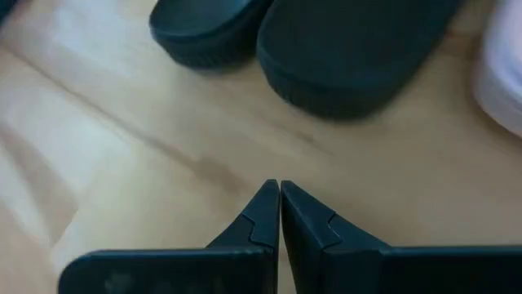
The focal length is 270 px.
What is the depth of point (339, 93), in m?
0.113
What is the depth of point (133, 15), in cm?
23.3
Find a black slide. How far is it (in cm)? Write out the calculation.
Location: (345, 48)
Opposite edges: (259, 59), (424, 59)
Apparent size = 424 − 259 = 165 px
Physical size ≈ 7.2 cm
Distance = focal length × physical size ÷ apparent size = 270 × 7.2 ÷ 165 = 11.8 cm
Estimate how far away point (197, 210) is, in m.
0.148
